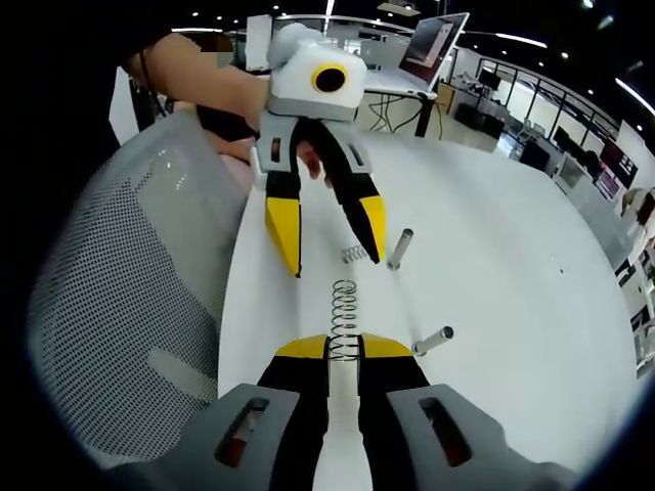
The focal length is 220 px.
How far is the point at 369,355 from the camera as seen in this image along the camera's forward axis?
0.084 m

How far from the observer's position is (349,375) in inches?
6.60

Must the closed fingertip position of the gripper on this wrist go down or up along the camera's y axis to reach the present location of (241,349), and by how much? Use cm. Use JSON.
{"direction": "down", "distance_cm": 4.0}

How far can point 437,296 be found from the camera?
0.748 ft

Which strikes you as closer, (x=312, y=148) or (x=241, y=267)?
(x=312, y=148)

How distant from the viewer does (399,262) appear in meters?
0.243

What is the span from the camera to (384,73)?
1.715ft

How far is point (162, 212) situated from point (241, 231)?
11.5 cm

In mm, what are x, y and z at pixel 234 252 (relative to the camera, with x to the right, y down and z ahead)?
(-125, 12, 246)

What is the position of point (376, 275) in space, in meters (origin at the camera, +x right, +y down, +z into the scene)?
(0.045, 0.038, 0.242)

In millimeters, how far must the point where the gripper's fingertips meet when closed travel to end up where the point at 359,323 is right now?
82

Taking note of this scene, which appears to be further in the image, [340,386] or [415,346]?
[415,346]

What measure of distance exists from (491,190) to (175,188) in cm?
59.8

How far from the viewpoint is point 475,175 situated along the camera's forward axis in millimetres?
450

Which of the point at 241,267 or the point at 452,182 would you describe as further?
the point at 452,182

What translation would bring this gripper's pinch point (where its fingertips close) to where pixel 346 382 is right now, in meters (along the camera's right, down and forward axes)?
(0.005, 0.063, 0.038)

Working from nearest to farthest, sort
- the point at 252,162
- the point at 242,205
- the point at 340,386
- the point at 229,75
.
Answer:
the point at 252,162 < the point at 340,386 < the point at 229,75 < the point at 242,205

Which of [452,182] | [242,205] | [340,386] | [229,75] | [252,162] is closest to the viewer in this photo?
[252,162]

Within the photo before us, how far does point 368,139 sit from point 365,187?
1.324 ft

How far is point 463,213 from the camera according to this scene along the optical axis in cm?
33.6

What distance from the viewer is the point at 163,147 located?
16.5 cm

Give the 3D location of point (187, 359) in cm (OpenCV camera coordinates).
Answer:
(-14.6, 11.6, 15.2)

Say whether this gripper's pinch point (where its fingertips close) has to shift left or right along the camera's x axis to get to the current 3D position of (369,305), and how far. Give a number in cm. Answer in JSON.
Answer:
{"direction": "right", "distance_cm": 3.0}

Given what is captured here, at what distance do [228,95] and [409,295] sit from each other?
325mm

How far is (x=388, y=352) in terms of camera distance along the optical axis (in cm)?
8.5

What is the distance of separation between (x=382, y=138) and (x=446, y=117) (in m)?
4.861

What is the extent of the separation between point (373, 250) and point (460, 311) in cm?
15.3
